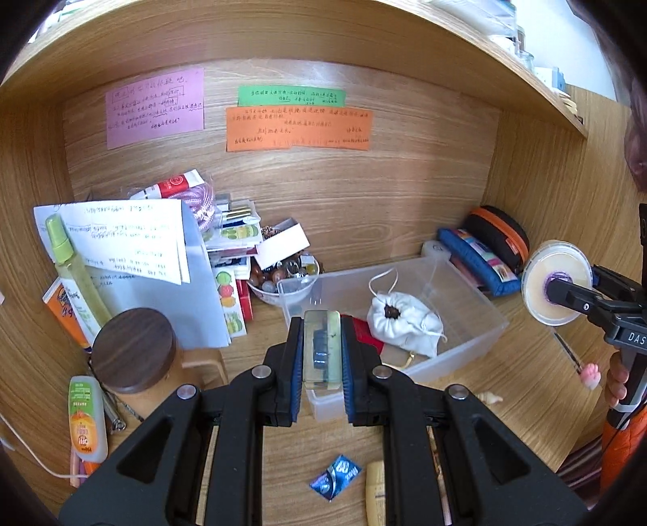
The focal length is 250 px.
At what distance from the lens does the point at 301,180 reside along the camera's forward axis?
350 millimetres

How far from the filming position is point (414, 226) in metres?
0.466

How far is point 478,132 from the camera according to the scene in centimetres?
38.0

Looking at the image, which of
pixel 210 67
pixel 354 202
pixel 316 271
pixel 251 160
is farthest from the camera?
pixel 354 202

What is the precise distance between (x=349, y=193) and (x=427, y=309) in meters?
0.214

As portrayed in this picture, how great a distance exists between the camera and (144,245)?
16.0 cm

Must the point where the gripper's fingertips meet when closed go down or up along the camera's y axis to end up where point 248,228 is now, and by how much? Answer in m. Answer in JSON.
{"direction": "up", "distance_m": 0.074}

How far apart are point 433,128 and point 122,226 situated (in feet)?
1.496

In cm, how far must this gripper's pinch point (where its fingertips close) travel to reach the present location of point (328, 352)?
3.0

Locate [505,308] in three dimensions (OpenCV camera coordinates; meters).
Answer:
(0.344, 0.088, 0.373)

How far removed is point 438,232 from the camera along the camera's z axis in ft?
1.610

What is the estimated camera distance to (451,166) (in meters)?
0.411

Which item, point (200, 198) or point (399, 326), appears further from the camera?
point (399, 326)

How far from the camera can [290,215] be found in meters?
0.374

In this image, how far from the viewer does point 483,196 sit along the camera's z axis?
0.474 meters

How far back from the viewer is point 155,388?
141mm

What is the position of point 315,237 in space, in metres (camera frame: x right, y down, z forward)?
(-0.013, -0.040, 0.409)

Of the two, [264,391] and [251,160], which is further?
[251,160]

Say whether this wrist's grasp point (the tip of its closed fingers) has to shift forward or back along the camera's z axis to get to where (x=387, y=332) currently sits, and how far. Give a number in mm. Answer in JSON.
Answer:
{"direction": "forward", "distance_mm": 142}

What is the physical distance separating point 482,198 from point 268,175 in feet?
1.548

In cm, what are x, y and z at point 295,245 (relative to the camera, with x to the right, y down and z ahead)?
(-3.6, -2.2, 32.0)

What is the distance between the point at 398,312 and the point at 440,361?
82 millimetres

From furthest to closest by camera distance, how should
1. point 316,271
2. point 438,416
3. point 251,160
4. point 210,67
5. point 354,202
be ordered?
point 354,202 > point 316,271 > point 251,160 > point 210,67 > point 438,416

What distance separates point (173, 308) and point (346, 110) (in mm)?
344

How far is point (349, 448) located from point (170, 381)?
181 millimetres

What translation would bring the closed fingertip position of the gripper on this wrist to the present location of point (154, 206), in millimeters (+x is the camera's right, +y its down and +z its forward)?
(-121, -75, 16)

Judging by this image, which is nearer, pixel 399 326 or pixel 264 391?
pixel 264 391
